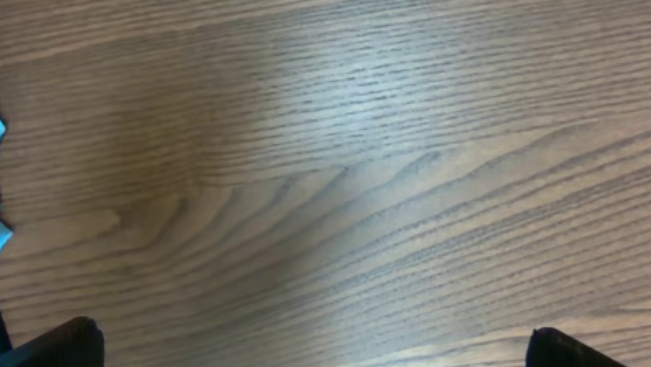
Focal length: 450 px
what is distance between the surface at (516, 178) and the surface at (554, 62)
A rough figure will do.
3 in
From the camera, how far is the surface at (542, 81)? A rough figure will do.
10 in
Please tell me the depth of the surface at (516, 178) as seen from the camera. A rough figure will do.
10 in
